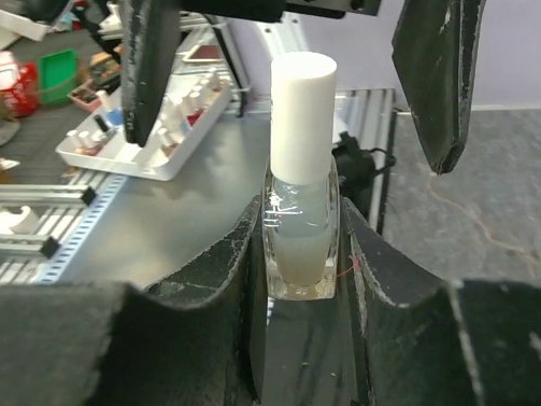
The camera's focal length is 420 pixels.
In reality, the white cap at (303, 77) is 1.4 centimetres wide.
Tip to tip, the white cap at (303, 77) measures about 3.2 centimetres.
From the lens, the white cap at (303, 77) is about 9.3 centimetres away.
